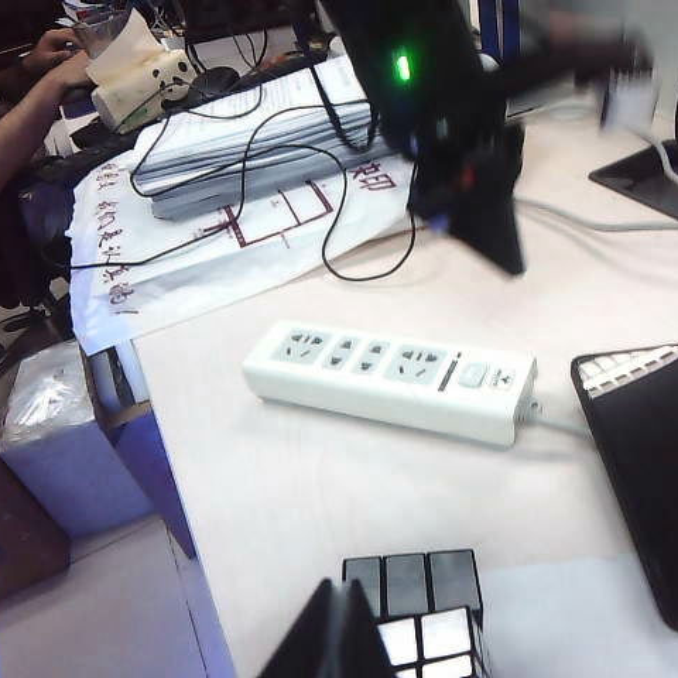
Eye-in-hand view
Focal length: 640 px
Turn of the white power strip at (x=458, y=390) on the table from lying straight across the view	27°
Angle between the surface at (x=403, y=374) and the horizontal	1°
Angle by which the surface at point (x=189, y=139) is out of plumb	89°
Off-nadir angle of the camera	52°
